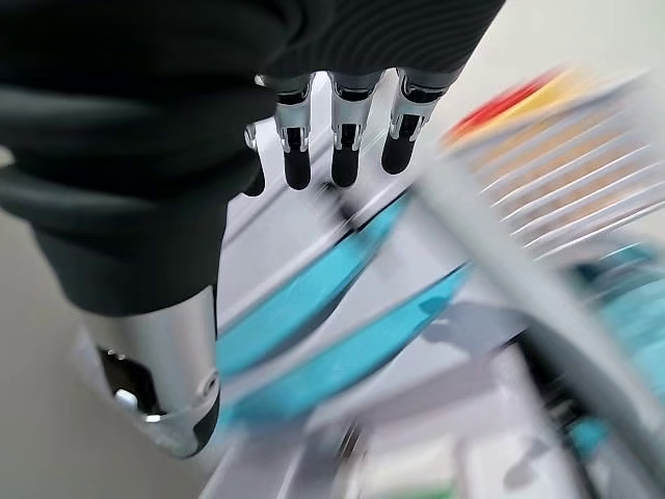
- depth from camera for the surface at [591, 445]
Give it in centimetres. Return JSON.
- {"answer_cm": 28.8}
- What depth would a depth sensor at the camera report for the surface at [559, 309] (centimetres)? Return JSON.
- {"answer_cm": 26.7}
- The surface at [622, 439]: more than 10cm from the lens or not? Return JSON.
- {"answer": true}
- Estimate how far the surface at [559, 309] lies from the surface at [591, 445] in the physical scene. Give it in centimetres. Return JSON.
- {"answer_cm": 13.6}
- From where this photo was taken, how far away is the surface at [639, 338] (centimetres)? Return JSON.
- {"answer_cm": 31.9}
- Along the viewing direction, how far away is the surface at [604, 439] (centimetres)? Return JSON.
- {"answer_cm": 28.2}
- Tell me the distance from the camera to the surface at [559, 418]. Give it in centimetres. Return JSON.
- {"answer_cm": 28.7}
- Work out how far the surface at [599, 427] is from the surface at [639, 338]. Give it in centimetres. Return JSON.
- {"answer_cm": 10.8}
